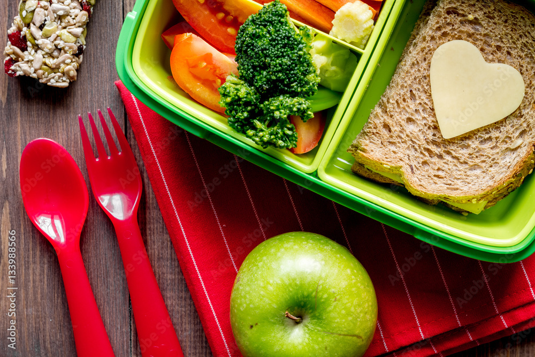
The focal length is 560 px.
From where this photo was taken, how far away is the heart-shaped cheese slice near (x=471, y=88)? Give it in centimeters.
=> 27.7 cm.
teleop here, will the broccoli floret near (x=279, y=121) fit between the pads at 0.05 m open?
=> Yes.
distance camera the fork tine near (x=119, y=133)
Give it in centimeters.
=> 30.5 cm.
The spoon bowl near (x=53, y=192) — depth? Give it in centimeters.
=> 31.2 cm.
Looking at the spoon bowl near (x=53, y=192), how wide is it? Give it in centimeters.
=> 3.6 cm.
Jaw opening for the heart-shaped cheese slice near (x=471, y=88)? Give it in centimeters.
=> 4.7 cm.
